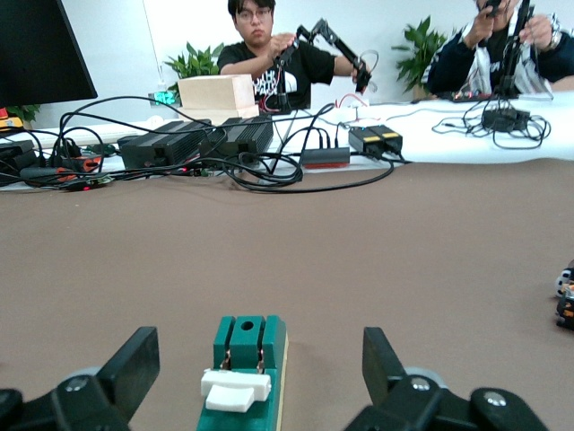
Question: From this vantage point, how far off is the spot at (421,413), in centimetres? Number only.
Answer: 9.4

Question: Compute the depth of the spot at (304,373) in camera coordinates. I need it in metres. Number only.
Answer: 0.257

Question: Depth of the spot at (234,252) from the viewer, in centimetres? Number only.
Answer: 41.8

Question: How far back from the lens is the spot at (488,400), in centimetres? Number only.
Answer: 9.8

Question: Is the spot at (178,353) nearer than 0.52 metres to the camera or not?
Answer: Yes.

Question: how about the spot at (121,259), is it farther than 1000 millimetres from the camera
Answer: No.

